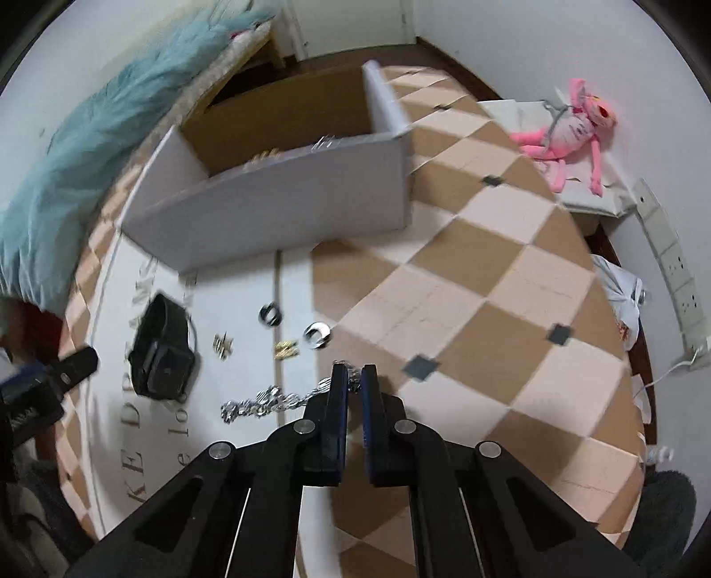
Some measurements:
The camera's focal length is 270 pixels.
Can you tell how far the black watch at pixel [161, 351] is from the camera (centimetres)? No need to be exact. The depth is 13 cm.
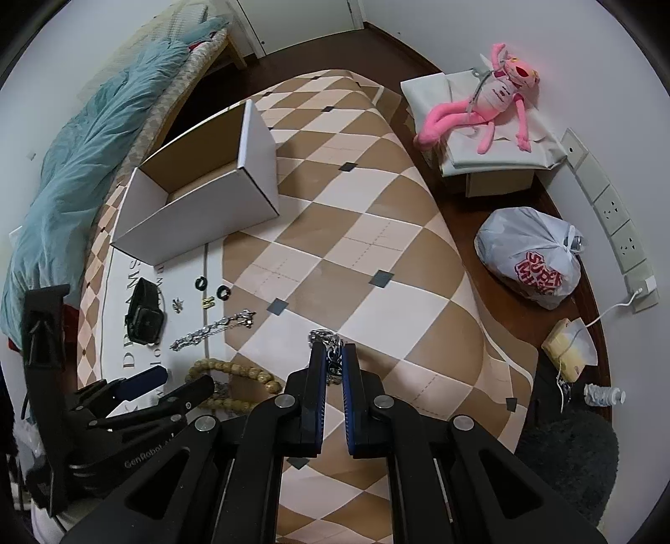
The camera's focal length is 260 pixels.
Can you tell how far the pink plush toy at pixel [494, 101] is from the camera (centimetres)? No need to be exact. The depth is 44 cm.
